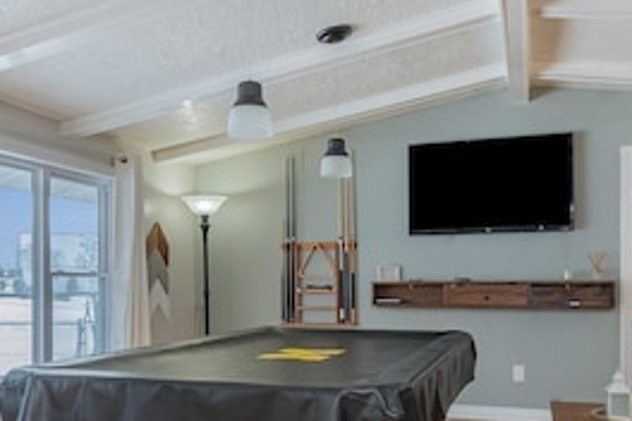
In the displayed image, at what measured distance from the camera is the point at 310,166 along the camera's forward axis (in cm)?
618

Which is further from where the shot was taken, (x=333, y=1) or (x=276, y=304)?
(x=276, y=304)

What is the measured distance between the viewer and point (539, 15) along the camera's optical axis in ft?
13.6

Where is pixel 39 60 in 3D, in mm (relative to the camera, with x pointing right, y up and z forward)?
(-1512, 801, 3762)

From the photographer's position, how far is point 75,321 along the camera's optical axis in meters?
5.01

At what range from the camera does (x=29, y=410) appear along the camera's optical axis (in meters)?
2.26

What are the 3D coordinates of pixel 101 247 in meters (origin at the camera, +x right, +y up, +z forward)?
(-1.70, -0.30, 5.37)

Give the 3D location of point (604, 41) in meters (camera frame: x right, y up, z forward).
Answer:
(1.81, 1.05, 4.62)

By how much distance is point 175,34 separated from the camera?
12.4ft

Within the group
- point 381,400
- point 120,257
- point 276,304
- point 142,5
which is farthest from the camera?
point 276,304

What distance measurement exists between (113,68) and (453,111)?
2.92 metres

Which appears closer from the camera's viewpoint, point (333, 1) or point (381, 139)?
point (333, 1)

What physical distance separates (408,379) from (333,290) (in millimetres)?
3869

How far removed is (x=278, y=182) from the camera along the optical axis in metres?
6.26

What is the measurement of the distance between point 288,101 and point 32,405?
3477mm

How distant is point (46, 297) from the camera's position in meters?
4.63

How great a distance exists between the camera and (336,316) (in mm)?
5953

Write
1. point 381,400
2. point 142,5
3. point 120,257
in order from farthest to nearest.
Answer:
point 120,257
point 142,5
point 381,400

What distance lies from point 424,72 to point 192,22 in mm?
2074

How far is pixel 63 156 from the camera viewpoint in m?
4.72

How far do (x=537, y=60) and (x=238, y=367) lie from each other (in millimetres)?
3523

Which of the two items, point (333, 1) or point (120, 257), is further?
point (120, 257)

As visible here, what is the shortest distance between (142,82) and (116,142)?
3.71 feet
